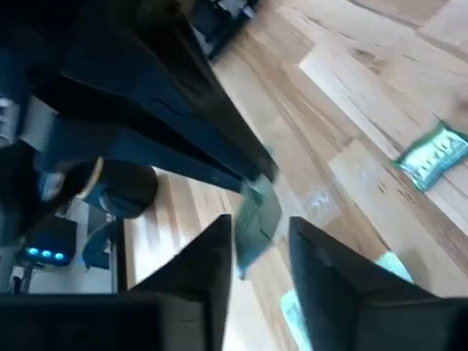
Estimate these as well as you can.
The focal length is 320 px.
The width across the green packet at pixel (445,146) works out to 3 cm.
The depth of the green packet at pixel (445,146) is 22 cm.
